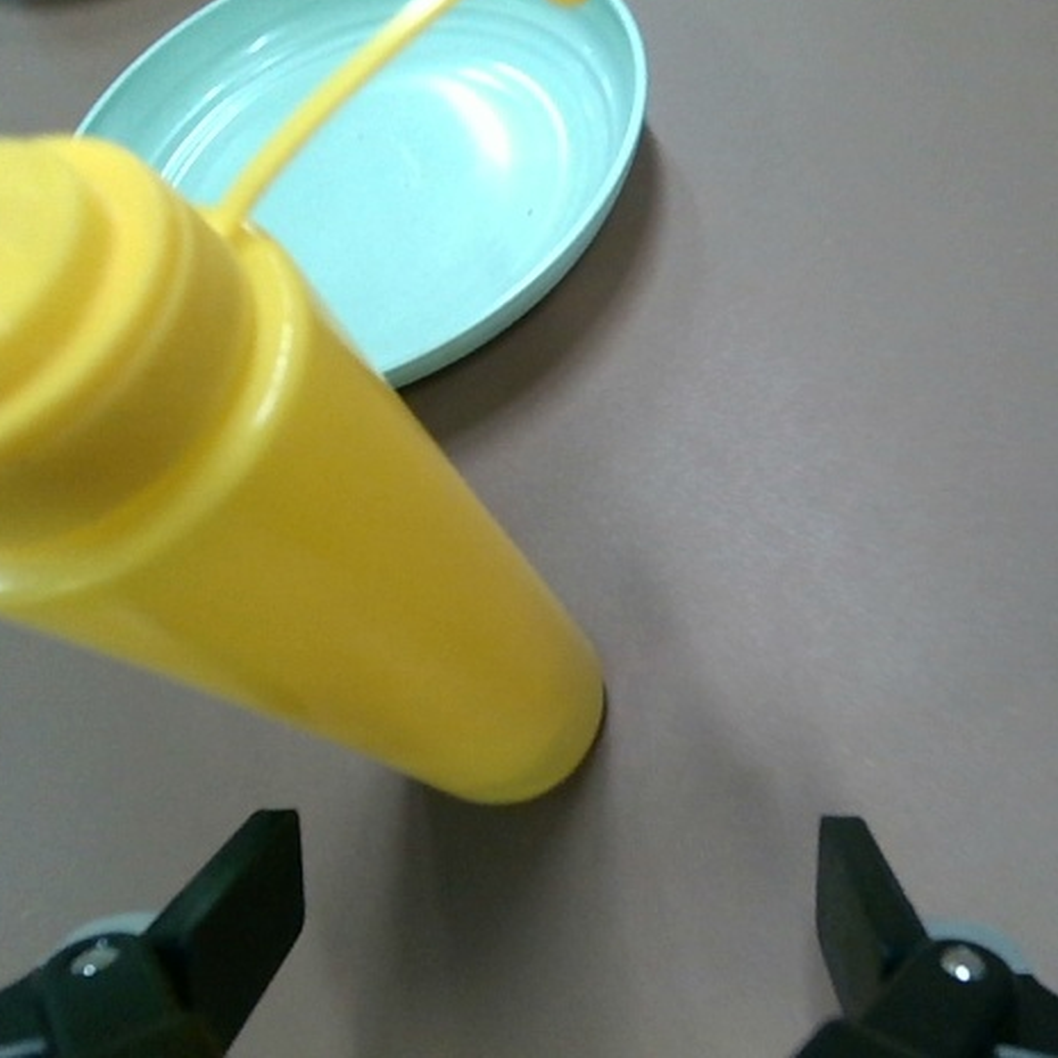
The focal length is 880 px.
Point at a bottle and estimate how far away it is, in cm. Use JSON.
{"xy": [153, 467], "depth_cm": 7.5}
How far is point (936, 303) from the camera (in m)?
0.233
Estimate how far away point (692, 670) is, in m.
0.201
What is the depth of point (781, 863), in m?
0.180
